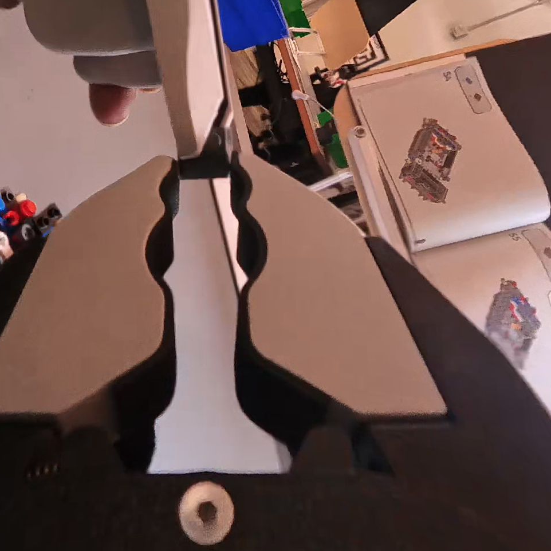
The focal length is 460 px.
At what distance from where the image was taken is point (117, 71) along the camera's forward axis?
0.490ft

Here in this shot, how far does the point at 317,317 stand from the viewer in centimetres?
8.2

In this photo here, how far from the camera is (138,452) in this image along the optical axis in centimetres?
24.8

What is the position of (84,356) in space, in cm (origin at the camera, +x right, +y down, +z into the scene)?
(-3.0, 1.2, 7.0)

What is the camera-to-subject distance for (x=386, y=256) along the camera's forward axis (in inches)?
3.76

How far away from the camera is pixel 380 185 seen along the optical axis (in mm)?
453

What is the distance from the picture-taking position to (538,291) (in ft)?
1.446

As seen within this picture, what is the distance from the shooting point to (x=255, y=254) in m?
0.098

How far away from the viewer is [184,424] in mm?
315

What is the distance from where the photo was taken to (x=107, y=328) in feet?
0.246
